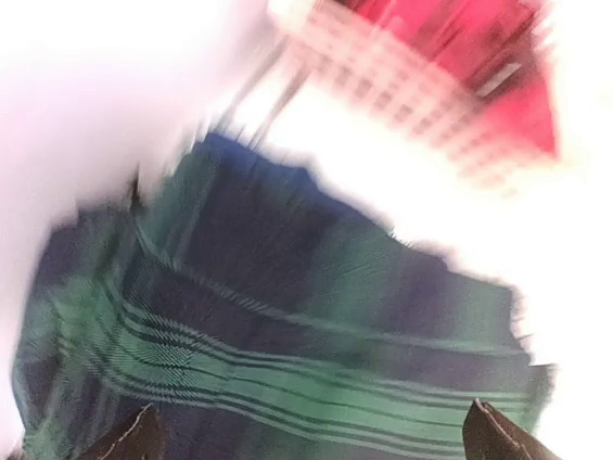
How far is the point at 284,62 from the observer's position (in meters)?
0.274

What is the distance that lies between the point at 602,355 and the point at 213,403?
381mm

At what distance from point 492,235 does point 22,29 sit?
328 millimetres

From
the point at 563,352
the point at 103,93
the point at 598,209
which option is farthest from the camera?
the point at 598,209

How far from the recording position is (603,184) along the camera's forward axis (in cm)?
31.1

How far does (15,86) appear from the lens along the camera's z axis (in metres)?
0.101

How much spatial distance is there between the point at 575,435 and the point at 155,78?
484mm

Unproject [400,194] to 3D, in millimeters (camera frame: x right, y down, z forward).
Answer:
(73, -27, 275)

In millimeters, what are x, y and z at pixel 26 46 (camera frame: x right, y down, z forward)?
(-102, -68, 95)

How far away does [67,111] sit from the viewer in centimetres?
13.9

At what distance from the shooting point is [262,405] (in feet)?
0.587

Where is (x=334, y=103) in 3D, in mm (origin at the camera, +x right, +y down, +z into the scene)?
(22, -99, 274)

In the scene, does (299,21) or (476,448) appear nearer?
(476,448)

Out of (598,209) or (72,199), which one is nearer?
(72,199)

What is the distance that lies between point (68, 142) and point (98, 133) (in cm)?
2.2

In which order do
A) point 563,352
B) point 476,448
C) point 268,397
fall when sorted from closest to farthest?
point 476,448, point 268,397, point 563,352

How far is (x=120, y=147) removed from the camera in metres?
0.202

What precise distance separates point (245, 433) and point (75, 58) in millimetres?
201

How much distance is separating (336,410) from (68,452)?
16.4 cm

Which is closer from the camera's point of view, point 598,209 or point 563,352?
point 563,352

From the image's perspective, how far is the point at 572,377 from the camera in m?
0.275

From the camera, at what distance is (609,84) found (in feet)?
1.099

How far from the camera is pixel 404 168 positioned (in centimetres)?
27.8
